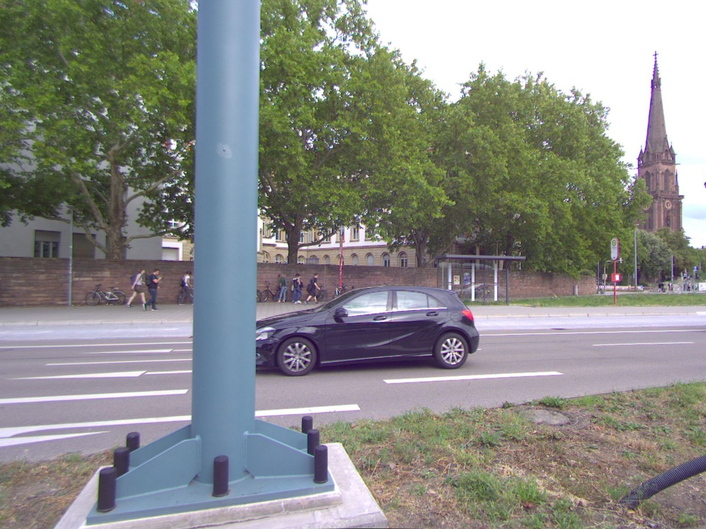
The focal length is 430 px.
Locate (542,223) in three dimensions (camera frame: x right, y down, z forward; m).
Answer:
(13.34, -2.79, 30.01)

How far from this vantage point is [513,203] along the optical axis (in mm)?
29725

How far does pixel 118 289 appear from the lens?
21.9 meters

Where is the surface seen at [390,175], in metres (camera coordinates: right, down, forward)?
(2.00, -4.49, 22.77)

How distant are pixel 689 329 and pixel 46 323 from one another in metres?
21.3

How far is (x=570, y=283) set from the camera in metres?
47.8

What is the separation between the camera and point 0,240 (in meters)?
27.2

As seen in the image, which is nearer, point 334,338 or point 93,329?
point 334,338

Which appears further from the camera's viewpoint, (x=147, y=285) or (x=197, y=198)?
(x=147, y=285)

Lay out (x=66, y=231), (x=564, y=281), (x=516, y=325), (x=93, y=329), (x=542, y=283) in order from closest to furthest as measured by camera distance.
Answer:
(x=93, y=329), (x=516, y=325), (x=66, y=231), (x=542, y=283), (x=564, y=281)

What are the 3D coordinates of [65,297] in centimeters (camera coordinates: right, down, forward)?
(-1359, 153, 2129)

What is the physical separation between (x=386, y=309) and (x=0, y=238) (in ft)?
96.7

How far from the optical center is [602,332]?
12.6 meters

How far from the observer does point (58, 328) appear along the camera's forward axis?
47.0ft

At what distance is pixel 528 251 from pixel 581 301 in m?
16.1

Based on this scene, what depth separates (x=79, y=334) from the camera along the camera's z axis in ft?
43.4

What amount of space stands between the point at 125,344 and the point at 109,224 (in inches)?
556

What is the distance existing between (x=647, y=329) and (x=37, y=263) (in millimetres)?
25233

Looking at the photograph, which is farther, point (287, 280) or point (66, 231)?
point (66, 231)

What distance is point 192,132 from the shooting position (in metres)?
2.24

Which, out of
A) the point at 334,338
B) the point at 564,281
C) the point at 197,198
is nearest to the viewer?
the point at 197,198

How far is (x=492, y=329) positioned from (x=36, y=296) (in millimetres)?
21598

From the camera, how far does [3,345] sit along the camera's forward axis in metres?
10.8
